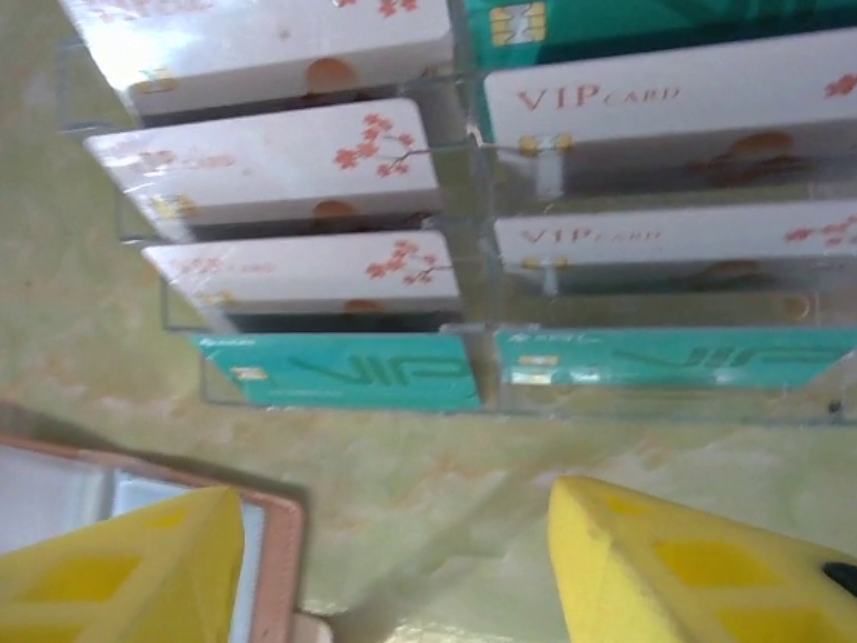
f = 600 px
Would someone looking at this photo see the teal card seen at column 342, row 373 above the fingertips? Yes.
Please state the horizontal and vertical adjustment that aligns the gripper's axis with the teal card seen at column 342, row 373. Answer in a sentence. To line the gripper up with the teal card seen at column 342, row 373 in its own frame, it should move 15 mm to the left and 36 mm down.
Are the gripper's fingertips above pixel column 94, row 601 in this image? Yes.
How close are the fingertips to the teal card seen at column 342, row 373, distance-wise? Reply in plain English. About 99 mm from the teal card seen at column 342, row 373.
